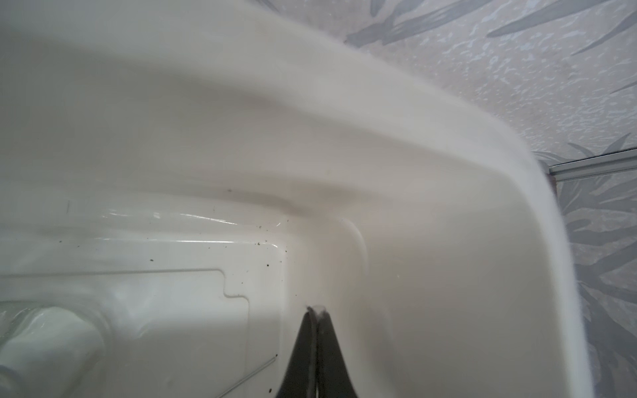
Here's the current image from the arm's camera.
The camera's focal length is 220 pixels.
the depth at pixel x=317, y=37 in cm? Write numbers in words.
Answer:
twenty-seven centimetres
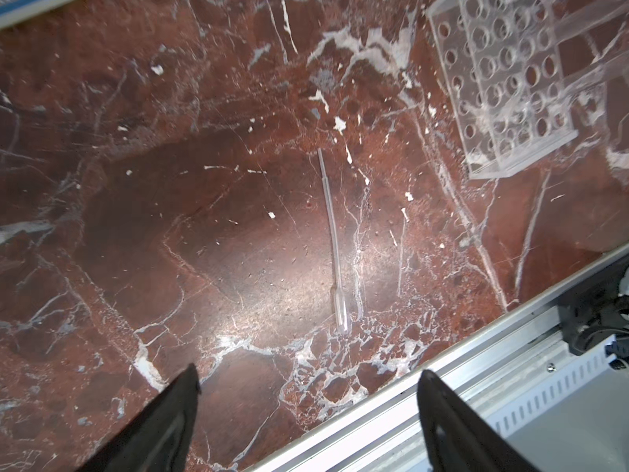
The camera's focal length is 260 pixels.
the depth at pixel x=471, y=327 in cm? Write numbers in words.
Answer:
twenty-seven centimetres
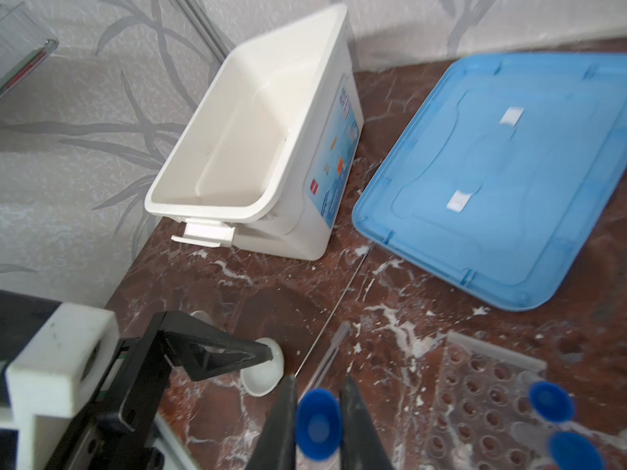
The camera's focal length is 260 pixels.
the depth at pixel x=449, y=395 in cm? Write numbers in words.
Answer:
twenty-seven centimetres
